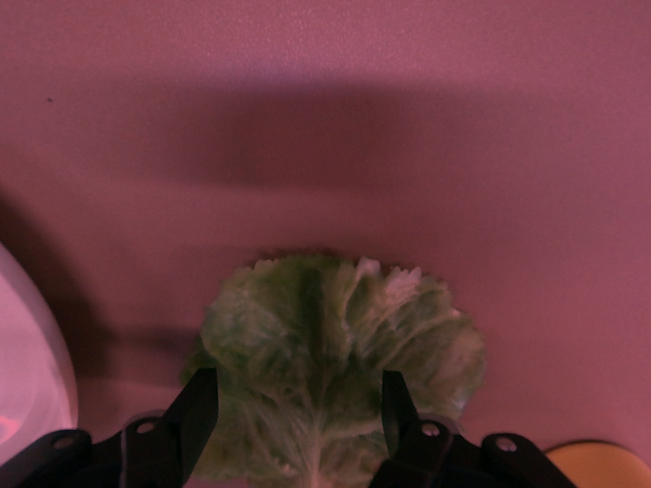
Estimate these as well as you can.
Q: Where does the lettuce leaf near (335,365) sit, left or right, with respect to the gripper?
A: right
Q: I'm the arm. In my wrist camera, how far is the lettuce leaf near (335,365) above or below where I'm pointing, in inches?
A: up by 0.6 in
